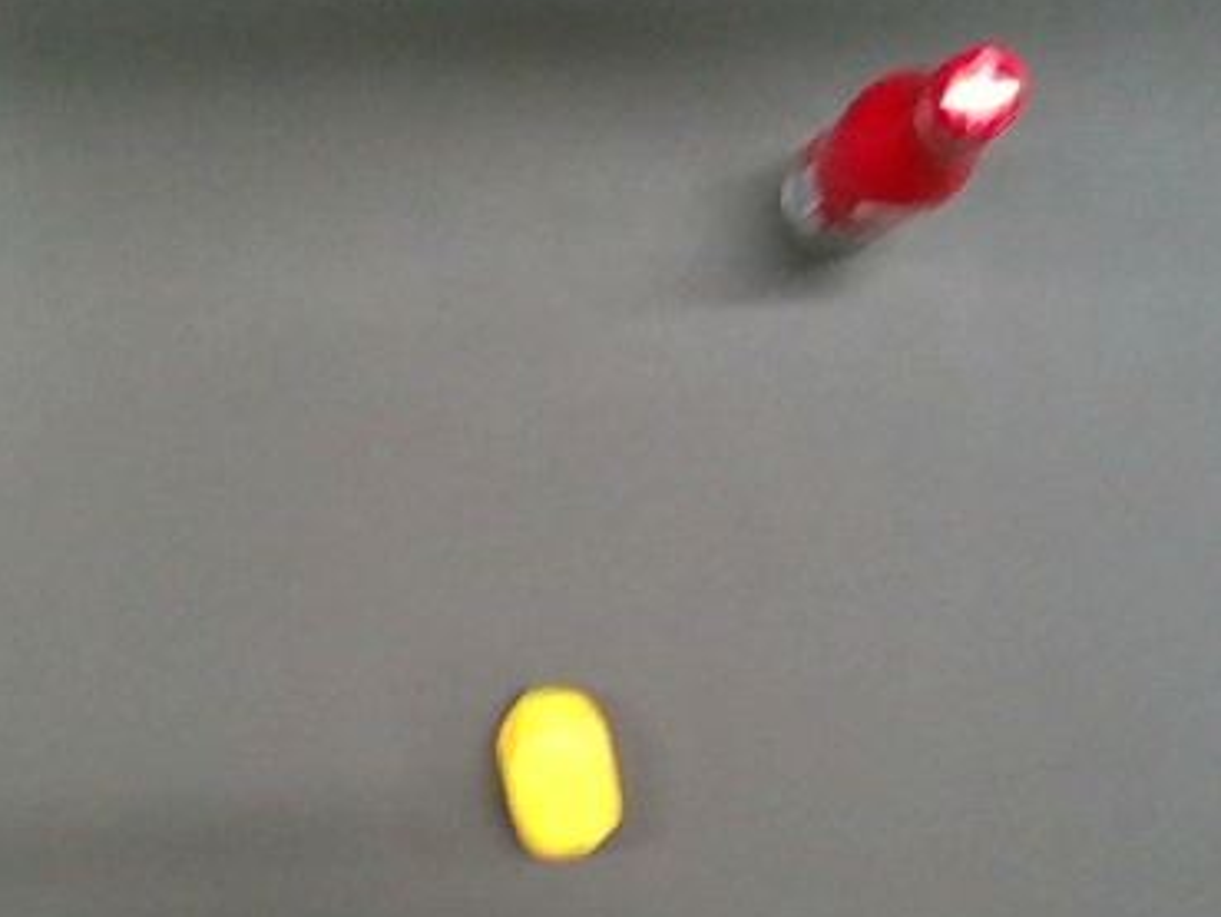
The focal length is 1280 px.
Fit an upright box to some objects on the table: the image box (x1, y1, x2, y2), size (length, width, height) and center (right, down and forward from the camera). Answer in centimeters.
1. red bottle: [781, 43, 1029, 252], [4.6, 4.2, 18.2], [9.9, -10.9, 51.3] cm
2. yellow oval object: [496, 685, 622, 861], [7.8, 5.2, 4.0], [-2.3, 14.3, 58.0] cm

